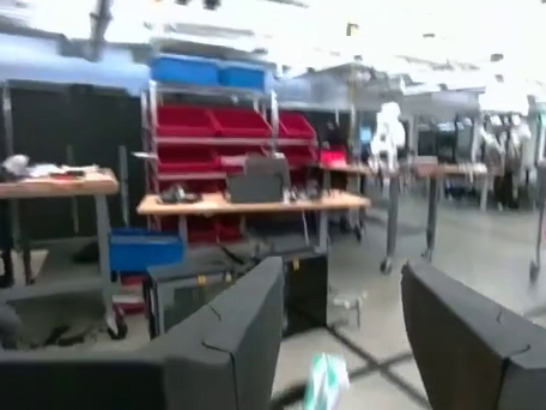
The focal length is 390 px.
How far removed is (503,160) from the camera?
6.084 metres

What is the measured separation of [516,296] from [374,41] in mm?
3749

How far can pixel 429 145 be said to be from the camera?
589.9 cm

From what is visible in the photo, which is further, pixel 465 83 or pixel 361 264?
pixel 465 83

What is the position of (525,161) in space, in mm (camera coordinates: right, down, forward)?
(4104, -714, 5978)

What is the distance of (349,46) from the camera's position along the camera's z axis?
5088mm

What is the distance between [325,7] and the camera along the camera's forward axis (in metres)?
4.541

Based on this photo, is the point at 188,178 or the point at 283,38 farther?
the point at 283,38

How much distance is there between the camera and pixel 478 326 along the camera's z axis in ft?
0.217

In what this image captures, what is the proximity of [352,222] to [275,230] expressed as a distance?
1802mm

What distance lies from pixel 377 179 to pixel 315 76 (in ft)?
7.345

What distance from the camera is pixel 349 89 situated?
5471mm

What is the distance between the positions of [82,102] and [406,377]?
12.457ft

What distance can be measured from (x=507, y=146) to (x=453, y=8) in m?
2.778

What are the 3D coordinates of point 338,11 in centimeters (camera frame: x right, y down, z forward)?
(79.1, -233.2, 462.3)

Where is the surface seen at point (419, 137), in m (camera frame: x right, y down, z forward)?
(2.282, -1.052, 5.866)

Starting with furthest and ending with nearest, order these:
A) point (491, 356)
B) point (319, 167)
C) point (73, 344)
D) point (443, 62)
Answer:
point (443, 62), point (319, 167), point (73, 344), point (491, 356)

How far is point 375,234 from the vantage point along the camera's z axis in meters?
4.967

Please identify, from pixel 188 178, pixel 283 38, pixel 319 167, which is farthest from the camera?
pixel 283 38

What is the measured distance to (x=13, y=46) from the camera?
13.400 feet

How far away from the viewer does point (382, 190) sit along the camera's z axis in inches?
149.67

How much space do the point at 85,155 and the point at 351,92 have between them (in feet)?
11.496

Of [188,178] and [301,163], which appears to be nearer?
[188,178]
